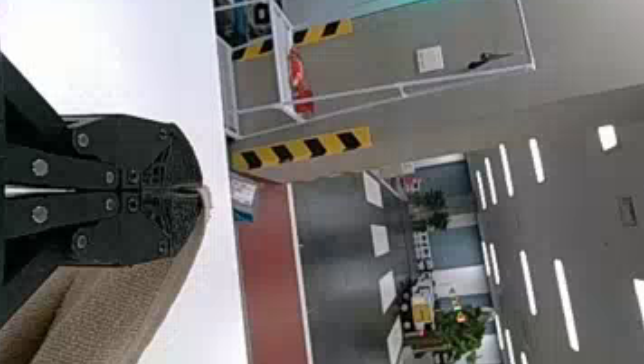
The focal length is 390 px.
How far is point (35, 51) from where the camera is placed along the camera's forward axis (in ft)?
0.979

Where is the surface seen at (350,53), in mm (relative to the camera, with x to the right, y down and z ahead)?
(152, -689, 2112)

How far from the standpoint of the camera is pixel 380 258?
6954mm

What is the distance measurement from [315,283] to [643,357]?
307.5 cm

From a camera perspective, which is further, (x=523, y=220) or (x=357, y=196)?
(x=523, y=220)

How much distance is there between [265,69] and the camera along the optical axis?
87.79 inches

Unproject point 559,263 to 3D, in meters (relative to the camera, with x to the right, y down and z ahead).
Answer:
(3.411, 1.168, 5.461)

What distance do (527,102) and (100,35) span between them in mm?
1872

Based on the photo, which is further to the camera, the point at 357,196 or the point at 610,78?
the point at 357,196

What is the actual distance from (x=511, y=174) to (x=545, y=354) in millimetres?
3470

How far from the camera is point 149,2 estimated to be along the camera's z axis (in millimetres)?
432

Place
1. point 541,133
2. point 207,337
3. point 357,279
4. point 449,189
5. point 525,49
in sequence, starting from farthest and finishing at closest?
point 449,189, point 357,279, point 541,133, point 525,49, point 207,337

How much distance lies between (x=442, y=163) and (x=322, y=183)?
11.298 meters

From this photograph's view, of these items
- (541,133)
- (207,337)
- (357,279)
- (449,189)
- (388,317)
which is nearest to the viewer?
(207,337)

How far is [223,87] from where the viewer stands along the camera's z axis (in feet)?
7.050

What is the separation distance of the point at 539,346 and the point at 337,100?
7.828 metres

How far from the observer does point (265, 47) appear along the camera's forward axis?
224.5 centimetres

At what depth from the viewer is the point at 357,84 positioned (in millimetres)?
2073

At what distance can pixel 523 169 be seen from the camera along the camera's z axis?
6814 mm

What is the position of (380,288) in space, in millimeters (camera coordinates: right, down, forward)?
(974, 1768, 6419)

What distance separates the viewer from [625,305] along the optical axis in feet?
11.971

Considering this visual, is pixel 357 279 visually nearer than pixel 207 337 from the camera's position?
No

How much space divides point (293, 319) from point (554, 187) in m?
4.280
